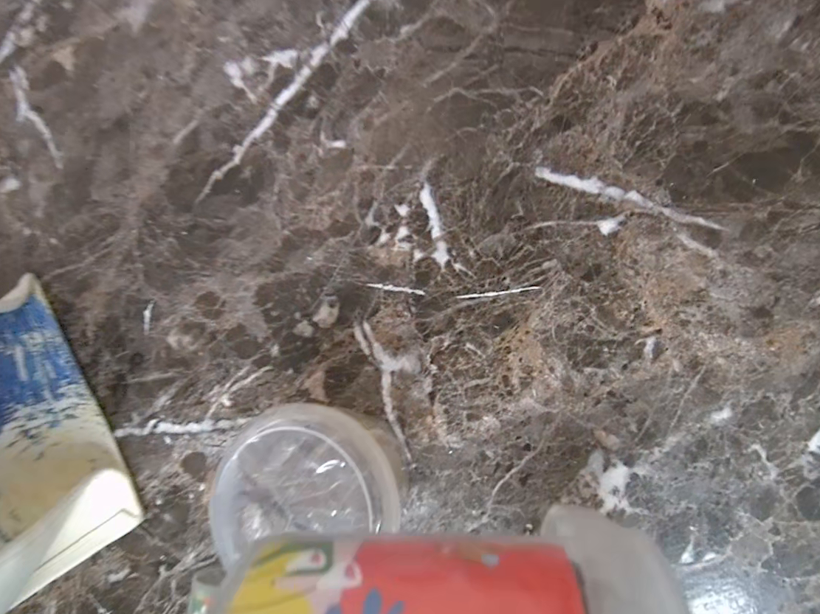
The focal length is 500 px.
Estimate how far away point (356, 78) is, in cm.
25.6
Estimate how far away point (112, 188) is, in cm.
29.1
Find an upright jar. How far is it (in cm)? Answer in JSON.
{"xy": [303, 484], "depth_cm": 19.7}
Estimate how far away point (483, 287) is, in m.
0.242
